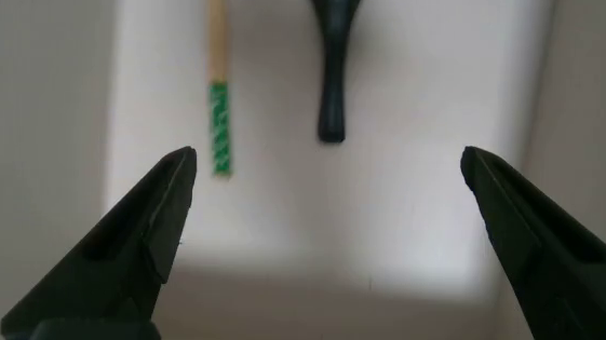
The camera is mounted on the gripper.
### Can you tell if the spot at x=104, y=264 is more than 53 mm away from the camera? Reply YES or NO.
YES

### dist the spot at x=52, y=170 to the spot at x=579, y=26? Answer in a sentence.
The distance is about 360 mm.

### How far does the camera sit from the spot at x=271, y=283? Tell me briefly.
Estimated at 288 mm.

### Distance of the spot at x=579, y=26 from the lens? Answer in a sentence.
It's roughly 233 mm from the lens.

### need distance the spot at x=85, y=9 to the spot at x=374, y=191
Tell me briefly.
242 mm or so.

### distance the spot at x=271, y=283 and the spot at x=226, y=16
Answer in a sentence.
The distance is about 215 mm.

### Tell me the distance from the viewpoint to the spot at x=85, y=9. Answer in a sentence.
The spot at x=85, y=9 sits about 231 mm away.

